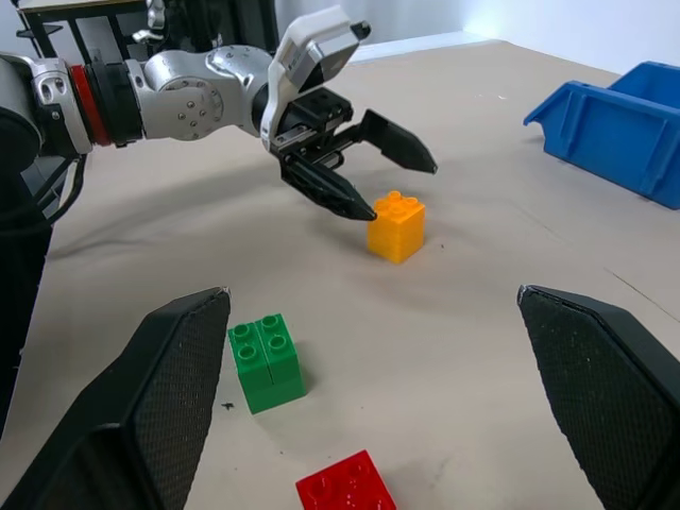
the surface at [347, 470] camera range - 168 mm
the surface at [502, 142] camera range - 463 mm
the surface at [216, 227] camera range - 360 mm
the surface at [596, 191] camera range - 376 mm
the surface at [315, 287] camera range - 293 mm
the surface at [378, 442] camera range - 204 mm
